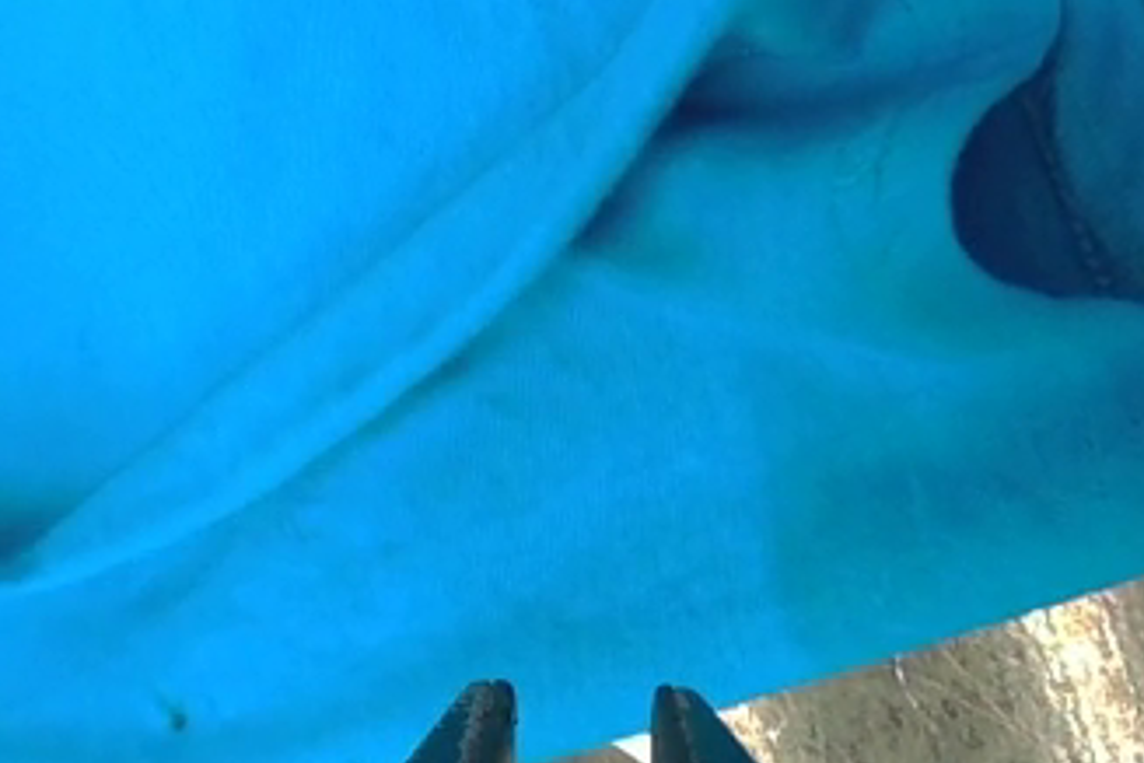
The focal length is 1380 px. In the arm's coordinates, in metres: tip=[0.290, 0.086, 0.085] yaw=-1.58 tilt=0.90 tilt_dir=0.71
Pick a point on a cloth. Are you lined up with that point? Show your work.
Cloth: pixel (218, 225)
Spot straight below the gripper: (860, 593)
Offset right in the image ≈ -0.150 m
Offset up in the image ≈ 0.052 m
Image right, in the arm's axes = (cos(yaw), sin(yaw)) = (cos(-1.58), sin(-1.58)) = (-0.009, -1.000)
Image up, in the arm's axes = (-sin(yaw), cos(yaw)) = (1.000, -0.009)
Move = offset right · image right + offset up · image up = -0.150 · (-0.009, -1.000) + 0.052 · (1.000, -0.009) = (0.053, 0.150) m
Goal = tip + move = (0.290, 0.086) + (0.053, 0.150) = (0.343, 0.236) m
Distance to move = √(0.053² + 0.150²) = 0.159 m
Lined up (within 0.02 m)? 0.159 ≥ 0.02, so no
